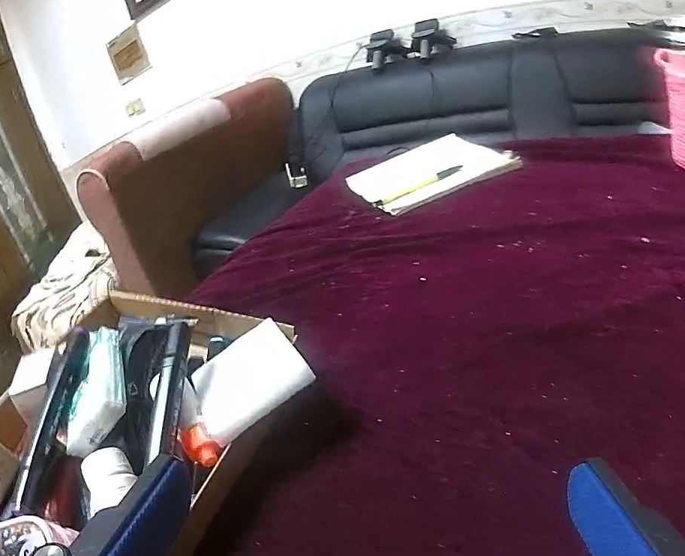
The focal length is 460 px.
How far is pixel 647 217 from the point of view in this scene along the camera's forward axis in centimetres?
36.4

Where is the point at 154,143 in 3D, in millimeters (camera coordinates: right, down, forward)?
(-594, -432, 1327)

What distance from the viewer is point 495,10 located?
1.381 metres

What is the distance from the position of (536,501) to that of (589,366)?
3.93 inches

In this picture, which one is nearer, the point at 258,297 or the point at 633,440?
the point at 633,440

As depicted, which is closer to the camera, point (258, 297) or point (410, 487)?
point (410, 487)

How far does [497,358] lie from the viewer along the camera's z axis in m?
0.281

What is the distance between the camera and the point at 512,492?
196 millimetres

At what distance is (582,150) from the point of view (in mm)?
540

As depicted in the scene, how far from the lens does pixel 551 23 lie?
4.316 feet

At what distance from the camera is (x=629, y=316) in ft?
0.881

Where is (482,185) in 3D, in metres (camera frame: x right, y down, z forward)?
(0.166, -0.114, 0.532)

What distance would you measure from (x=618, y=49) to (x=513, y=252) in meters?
1.212

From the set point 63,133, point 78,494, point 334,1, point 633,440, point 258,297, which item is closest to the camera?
point 633,440

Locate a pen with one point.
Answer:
(452, 170)

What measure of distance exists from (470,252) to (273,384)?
228 mm

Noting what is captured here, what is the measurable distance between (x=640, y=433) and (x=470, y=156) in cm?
47.7

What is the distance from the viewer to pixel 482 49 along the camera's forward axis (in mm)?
1361

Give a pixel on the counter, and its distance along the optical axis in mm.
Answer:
(536,334), 287 mm
